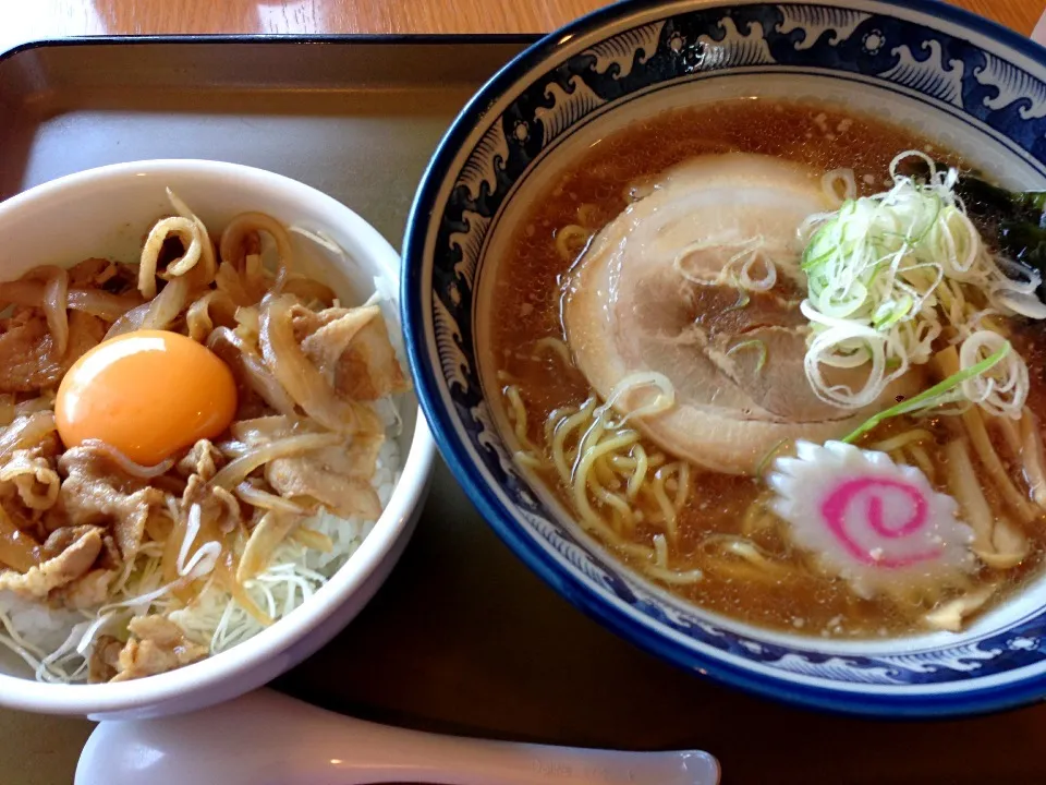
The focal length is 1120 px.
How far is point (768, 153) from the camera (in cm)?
31.1
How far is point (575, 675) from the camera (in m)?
0.26
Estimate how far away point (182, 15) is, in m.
0.38
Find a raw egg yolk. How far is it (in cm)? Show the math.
Location: (146, 396)
Edges: (55, 405), (235, 387)
Size in pixels = sqrt((235 - 55)^2 + (405 - 387)^2) = 181 px
True size: about 4.4 cm
Depth = focal length * true size / size in pixels = 1120 * 4.4 / 181 = 27.2 cm
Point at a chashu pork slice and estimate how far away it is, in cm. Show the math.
Location: (706, 313)
Edges: (673, 169), (752, 470)
Size in pixels = sqrt((752 - 673)^2 + (470 - 169)^2) = 311 px
True size: about 8.0 cm
Depth = focal length * true size / size in pixels = 1120 * 8.0 / 311 = 28.8 cm
